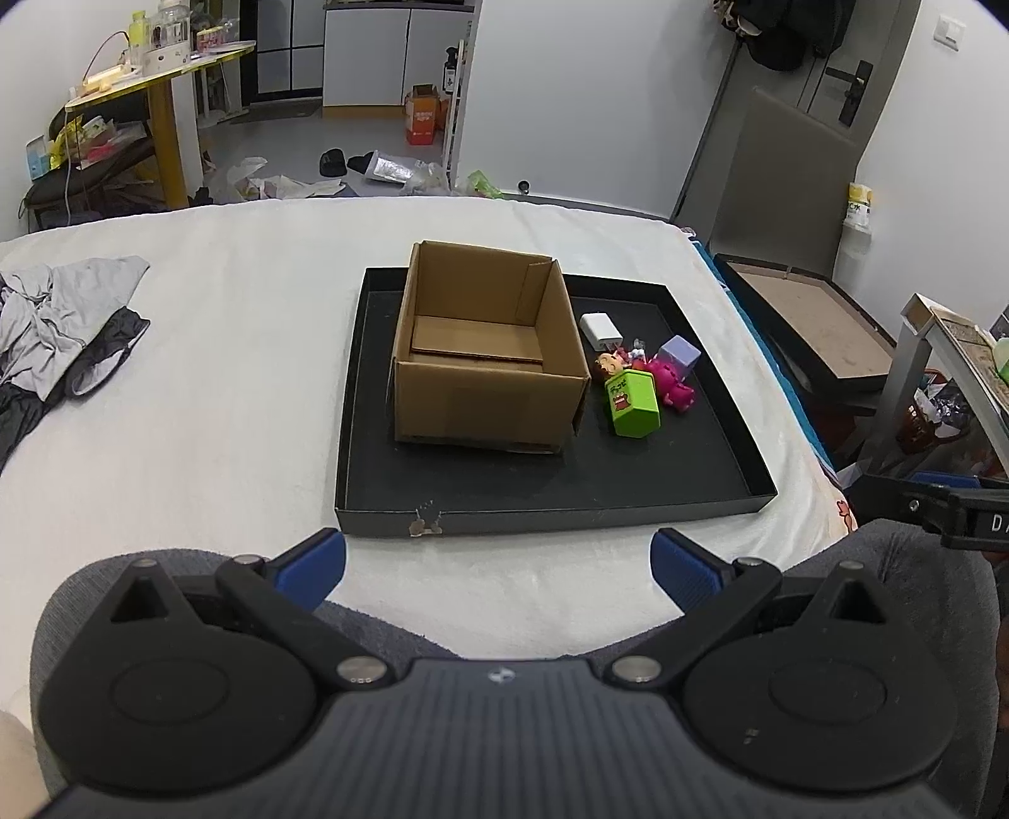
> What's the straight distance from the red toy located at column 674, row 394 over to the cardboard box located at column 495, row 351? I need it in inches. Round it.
around 8 in
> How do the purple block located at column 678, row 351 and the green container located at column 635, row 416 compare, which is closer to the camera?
the green container
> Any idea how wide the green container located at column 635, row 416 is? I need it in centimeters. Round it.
around 5 cm
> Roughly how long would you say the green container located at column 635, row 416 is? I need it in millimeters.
around 69 mm
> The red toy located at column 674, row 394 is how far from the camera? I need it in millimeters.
around 490 mm
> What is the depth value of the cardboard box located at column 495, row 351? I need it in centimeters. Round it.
around 50 cm
